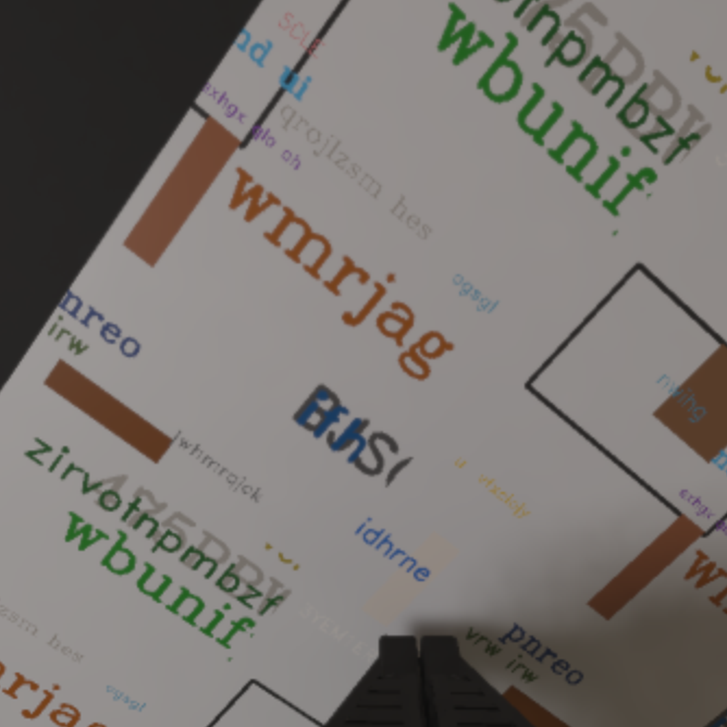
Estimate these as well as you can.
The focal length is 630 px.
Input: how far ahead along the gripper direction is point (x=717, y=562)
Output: 0.2 in
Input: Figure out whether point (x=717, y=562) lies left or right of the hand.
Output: right
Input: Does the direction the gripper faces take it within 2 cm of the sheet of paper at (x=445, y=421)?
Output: no
